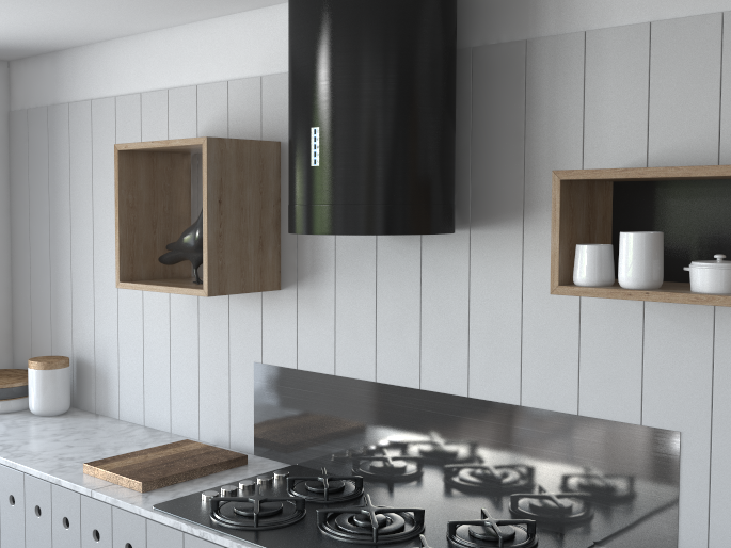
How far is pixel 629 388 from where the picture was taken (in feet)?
7.16

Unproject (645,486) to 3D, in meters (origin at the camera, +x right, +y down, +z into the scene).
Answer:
(0.63, 0.48, 2.17)

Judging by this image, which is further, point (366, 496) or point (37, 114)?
point (37, 114)

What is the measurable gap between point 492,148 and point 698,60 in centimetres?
53

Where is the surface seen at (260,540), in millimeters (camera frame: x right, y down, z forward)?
(-245, 628, 2218)

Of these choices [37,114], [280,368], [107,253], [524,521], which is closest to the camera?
[524,521]

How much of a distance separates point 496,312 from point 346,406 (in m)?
0.58

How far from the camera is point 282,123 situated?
9.30 feet

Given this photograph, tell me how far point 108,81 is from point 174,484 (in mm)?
1561

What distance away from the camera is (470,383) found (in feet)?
8.05

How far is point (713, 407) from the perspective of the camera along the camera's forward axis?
206 cm

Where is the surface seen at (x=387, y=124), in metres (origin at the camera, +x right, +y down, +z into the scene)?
(0.05, -0.34, 2.14)

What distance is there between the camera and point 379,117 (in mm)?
2141

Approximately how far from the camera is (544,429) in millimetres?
2322

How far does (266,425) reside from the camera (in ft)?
9.66

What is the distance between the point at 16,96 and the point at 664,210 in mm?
2784

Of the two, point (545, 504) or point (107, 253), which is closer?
point (545, 504)

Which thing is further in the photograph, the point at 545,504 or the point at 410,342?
the point at 410,342

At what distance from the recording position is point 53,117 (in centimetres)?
364

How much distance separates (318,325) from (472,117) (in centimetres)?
78

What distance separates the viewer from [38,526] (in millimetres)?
2783

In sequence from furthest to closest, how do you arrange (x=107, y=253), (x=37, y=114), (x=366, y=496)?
(x=37, y=114) > (x=107, y=253) > (x=366, y=496)

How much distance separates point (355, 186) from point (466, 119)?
1.40 feet
